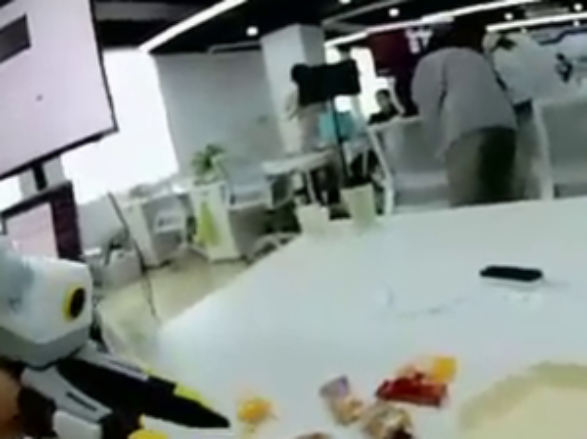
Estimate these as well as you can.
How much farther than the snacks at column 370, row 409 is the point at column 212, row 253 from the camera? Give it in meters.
3.950 m

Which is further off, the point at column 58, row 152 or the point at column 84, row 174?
the point at column 84, row 174

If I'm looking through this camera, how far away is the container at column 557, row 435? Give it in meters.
0.344 m

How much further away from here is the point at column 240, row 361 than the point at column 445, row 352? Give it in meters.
0.148 m

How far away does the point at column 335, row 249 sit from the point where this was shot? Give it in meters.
1.182 m

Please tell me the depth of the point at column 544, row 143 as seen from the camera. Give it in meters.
1.670 m

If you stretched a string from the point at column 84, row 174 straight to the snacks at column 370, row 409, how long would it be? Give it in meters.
5.106 m

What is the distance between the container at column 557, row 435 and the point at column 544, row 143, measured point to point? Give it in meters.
1.617 m

